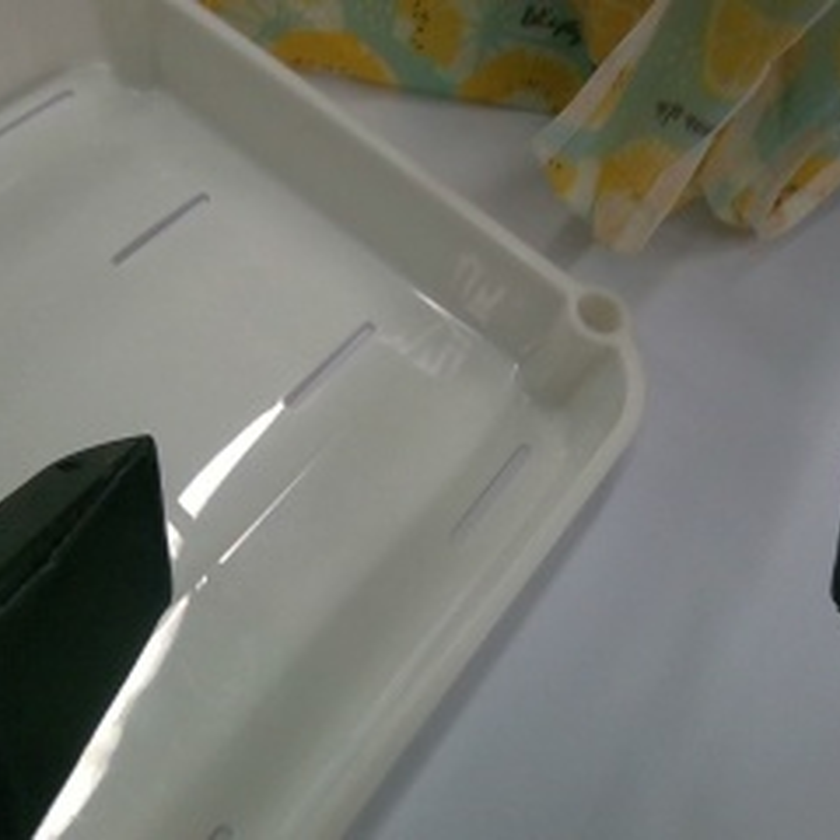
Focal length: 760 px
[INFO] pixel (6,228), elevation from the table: 0 inches
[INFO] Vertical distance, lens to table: 7 inches
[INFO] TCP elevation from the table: 3 inches
